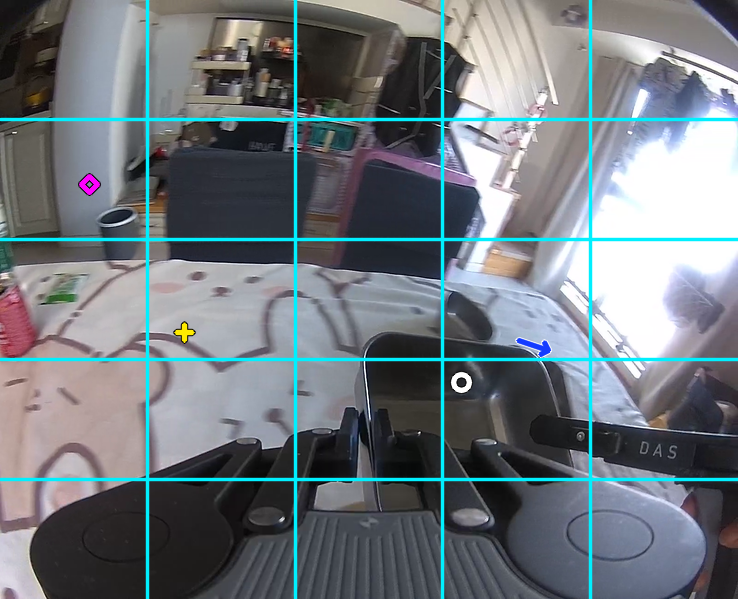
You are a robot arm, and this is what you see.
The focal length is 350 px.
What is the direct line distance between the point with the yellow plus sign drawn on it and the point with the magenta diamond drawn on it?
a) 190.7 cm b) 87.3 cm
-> a)
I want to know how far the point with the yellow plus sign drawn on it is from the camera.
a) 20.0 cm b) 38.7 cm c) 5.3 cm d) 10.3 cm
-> b)
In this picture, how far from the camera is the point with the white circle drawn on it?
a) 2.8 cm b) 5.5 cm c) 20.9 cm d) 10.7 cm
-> c)
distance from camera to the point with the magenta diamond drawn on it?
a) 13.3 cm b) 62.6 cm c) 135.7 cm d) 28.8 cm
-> c)
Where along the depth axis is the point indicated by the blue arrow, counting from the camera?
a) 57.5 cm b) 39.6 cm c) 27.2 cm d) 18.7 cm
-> a)
